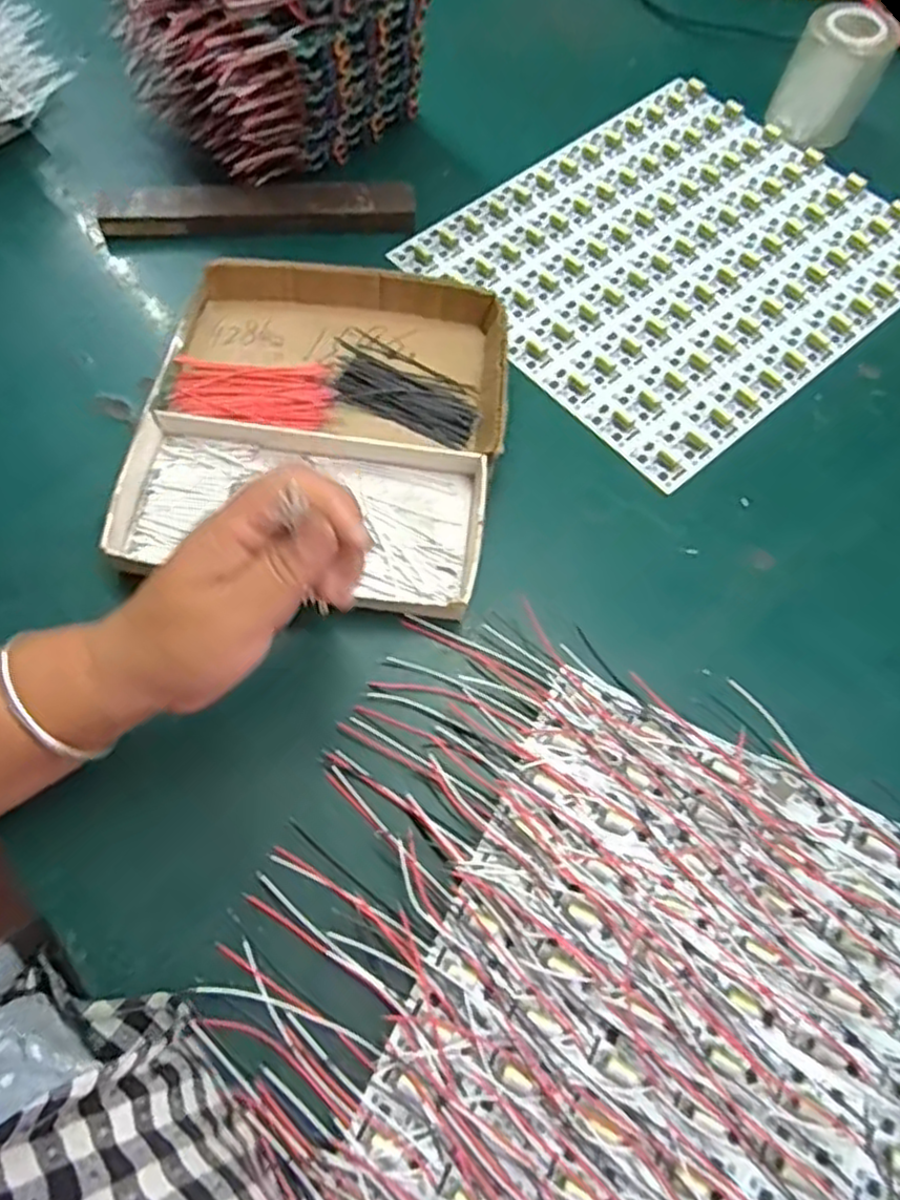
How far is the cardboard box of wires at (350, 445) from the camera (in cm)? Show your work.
Edge pixels: (144, 404), (497, 458)
Physical size ≈ 20.2 cm
Apparent size = √((497 − 144)² + (458 − 404)²) = 357 px
Focal length ≈ 730 px
Depth = focal length × physical size ÷ apparent size = 730 × 20.2 ÷ 357 = 41.3 cm
